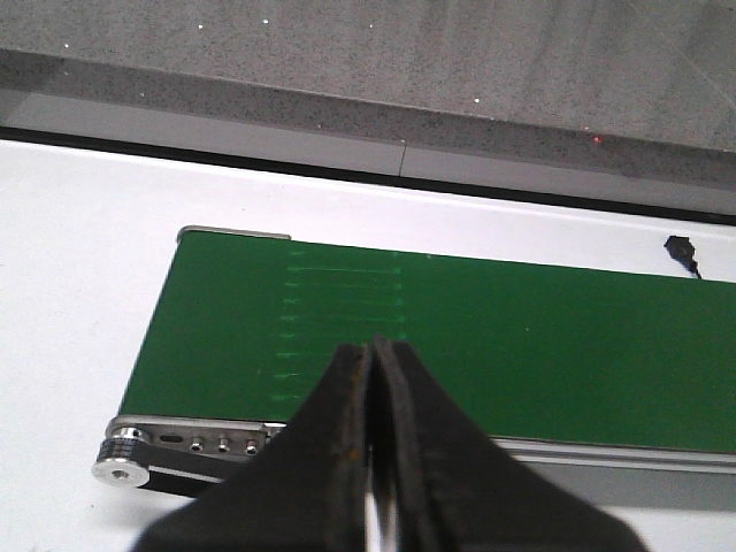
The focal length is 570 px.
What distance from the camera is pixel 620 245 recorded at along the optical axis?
0.595m

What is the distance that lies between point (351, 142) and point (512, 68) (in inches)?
8.87

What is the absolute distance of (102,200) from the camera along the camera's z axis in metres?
0.526

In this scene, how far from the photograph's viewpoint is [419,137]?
1.877 feet

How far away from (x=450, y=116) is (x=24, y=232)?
39.3cm

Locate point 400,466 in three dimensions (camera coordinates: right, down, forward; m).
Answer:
(0.004, 0.026, 0.069)

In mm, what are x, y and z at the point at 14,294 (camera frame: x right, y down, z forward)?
(-268, 32, 432)

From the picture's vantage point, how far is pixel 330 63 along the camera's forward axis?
23.41 inches

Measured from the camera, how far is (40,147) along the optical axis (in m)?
0.569

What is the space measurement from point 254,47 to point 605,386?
465 millimetres

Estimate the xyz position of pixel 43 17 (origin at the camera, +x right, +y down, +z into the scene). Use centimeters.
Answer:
(-32.5, -23.4, 57.0)

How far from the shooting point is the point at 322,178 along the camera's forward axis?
0.604 metres

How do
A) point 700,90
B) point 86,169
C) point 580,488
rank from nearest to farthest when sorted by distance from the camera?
point 580,488, point 86,169, point 700,90

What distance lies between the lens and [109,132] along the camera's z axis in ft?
1.893

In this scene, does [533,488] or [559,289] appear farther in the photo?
[559,289]

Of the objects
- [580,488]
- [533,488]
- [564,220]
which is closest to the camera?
[533,488]

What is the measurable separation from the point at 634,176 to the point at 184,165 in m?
0.470

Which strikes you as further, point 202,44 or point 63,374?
point 202,44

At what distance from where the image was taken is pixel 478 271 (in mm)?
425

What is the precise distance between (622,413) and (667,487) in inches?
3.99

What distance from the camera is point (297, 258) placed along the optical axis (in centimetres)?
40.8

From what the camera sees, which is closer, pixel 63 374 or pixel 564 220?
pixel 63 374

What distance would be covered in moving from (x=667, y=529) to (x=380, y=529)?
31.6cm
